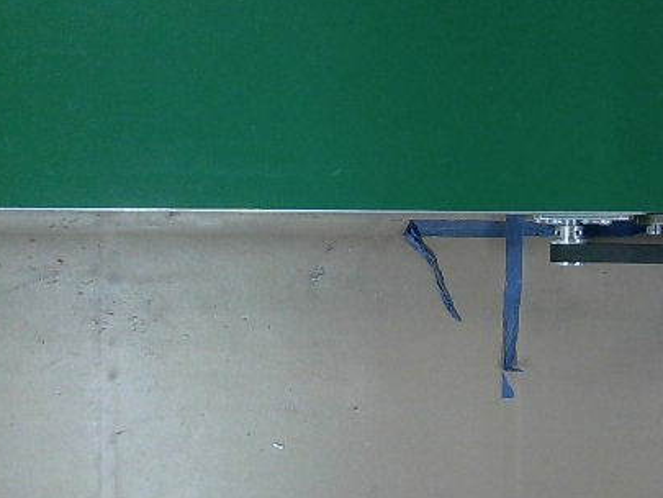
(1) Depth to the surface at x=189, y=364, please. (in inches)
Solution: Its depth is about 18.7 in.
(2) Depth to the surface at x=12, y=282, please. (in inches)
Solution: Its depth is about 19.2 in.
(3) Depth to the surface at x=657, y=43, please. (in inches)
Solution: Its depth is about 14.4 in.
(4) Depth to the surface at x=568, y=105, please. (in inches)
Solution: Its depth is about 14.7 in.
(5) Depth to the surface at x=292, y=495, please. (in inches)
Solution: Its depth is about 18.5 in.
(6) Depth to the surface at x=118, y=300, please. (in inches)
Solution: Its depth is about 18.9 in.
